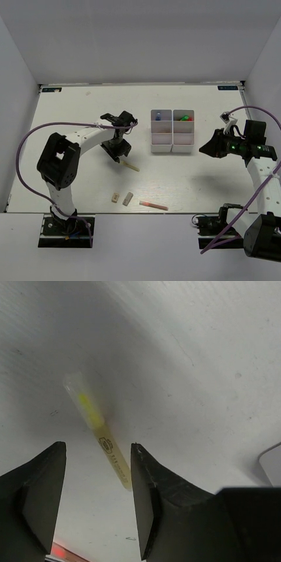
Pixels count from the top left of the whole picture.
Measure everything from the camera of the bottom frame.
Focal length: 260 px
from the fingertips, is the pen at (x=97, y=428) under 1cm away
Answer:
No.
